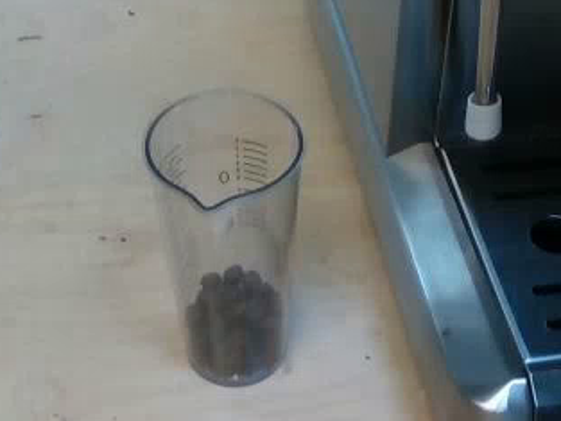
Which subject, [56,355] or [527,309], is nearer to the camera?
[527,309]

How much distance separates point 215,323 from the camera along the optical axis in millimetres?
391

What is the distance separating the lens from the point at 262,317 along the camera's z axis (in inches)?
15.49

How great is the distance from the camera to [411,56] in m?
0.405

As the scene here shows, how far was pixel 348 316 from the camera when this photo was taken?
44.4 cm

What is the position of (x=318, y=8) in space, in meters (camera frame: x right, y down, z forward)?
(0.018, -0.098, 0.536)

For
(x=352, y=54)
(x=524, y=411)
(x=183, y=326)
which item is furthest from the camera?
(x=352, y=54)

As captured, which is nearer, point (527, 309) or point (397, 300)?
point (527, 309)

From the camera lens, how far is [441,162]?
42.6 cm

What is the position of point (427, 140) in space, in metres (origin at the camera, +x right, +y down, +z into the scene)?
(0.058, -0.028, 0.432)

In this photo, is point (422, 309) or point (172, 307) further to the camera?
point (172, 307)

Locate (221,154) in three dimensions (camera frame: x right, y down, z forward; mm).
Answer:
(-20, -19, 372)

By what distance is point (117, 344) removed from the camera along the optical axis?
43.3cm

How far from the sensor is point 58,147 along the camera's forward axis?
1.678ft

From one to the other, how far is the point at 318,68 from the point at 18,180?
0.159 m

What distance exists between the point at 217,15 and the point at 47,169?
0.138 meters

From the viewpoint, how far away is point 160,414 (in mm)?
411

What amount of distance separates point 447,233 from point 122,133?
0.608 ft

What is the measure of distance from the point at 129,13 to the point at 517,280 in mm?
288

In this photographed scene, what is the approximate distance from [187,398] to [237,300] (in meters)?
0.060

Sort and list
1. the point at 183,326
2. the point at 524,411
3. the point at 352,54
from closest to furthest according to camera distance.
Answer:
the point at 524,411 < the point at 183,326 < the point at 352,54

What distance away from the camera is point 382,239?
439 mm

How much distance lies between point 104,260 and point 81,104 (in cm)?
10.3
